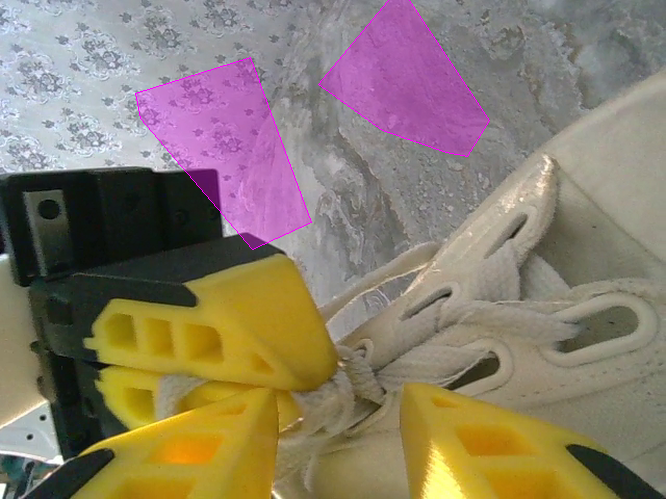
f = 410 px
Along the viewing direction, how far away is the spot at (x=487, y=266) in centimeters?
11.6 cm.

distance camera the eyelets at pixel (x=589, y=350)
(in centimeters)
8.7 cm.

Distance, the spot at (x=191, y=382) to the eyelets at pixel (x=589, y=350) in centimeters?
9.4 cm.

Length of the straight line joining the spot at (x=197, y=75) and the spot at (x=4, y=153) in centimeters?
29.4 cm.

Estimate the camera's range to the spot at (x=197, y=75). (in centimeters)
60.6 cm.

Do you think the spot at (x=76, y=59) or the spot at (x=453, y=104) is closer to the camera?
The spot at (x=453, y=104).

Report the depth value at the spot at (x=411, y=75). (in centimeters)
27.5 cm.

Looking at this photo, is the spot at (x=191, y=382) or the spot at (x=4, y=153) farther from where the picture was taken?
The spot at (x=4, y=153).

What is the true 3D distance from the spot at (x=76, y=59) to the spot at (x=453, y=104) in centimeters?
55.7 cm.

